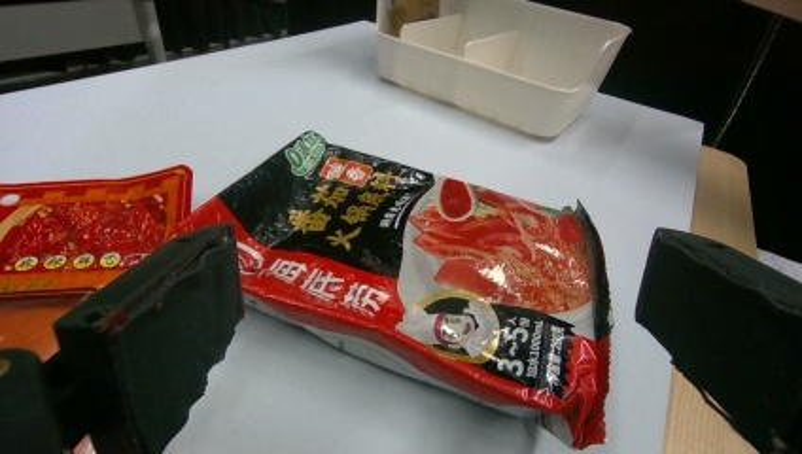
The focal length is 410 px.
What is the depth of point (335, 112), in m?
0.379
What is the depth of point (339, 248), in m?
0.211
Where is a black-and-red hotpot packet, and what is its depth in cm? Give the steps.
Pixel: (441, 275)
Edges: (234, 182), (608, 339)
Span in the image = √((608 − 234)² + (339 − 182)²) = 406 px
Physical span ≈ 19.4 cm
Depth = focal length × physical span / span in the image = 410 × 19.4 / 406 = 19.6 cm
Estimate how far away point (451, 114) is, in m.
0.409
